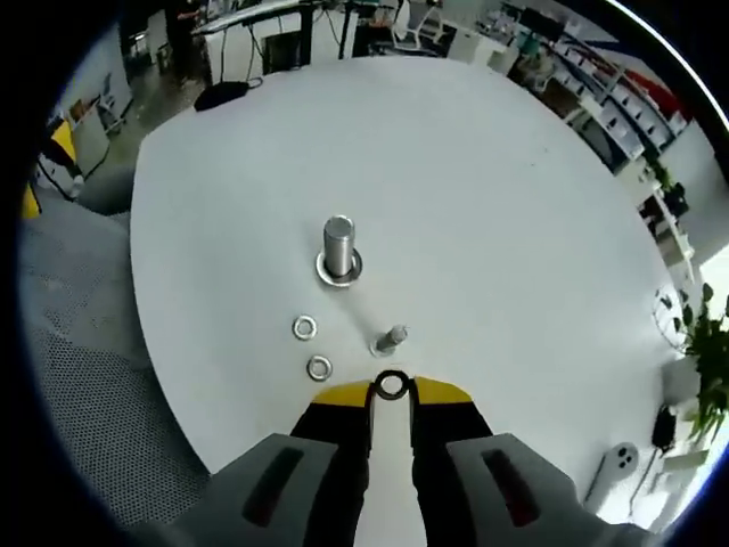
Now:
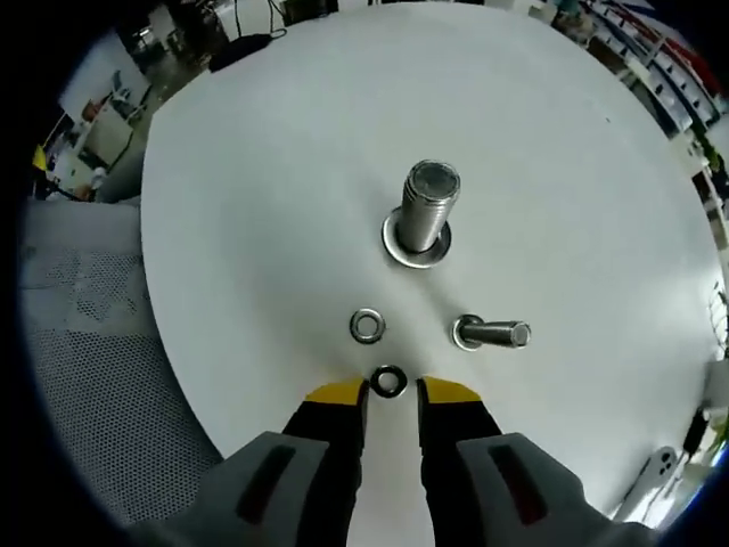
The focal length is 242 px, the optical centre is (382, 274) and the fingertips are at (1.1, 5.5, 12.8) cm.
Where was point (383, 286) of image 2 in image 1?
[315, 300]
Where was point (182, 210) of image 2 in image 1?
[168, 235]
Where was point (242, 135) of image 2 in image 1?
[218, 179]
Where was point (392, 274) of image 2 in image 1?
[322, 291]
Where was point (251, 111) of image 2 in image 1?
[226, 158]
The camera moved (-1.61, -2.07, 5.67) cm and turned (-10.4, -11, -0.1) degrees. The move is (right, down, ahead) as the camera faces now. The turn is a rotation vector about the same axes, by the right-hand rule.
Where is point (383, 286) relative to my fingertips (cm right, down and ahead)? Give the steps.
In image 1: (315, 300)
Lens distortion: small
Corrected for the turn = (315, 300) rotated by (10.4, 11, 0.1) degrees = (363, 256)
Disparity in y = 256 − 286 = -30 px
Pixels from centre = 256 − 274 = -18 px
Depth = (focal length × move down − pixels from centre × move ahead) / disparity = (242 × (-2.07) − (-18) × 5.67) / (-30) = (-500.94 − (-102.06)) / (-30) = -398.88 / (-30) = 13.3 cm
Right of the camera = (x − centre x) × depth / focal length = (383 − 382) × 13.3 / 242 = 0.1 cm
Down from the camera = (y − centre y) × depth / focal length = (286 − 274) × 13.3 / 242 = 0.7 cm
From the fingertips = (right, down, depth) − fingertips = (0.1, 0.7, 13.3) − (1.1, 5.5, 12.8) = (-1.0, -4.8, 0.5) cm
Between the fingers? no
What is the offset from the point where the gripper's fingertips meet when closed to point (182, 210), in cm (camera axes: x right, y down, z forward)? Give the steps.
In image 1: (168, 235)
Lens distortion: too large to triangulate
Depth by eye ≈ 15.0 cm
Right of the camera ≈ -17.3 cm
Down from the camera ≈ -5.6 cm
From the fingertips = (right, down, depth) − fingertips = (-17.3, -5.6, 15.0) − (1.1, 5.5, 12.8) = (-18.4, -11.1, 2.2) cm
Between the fingers? no
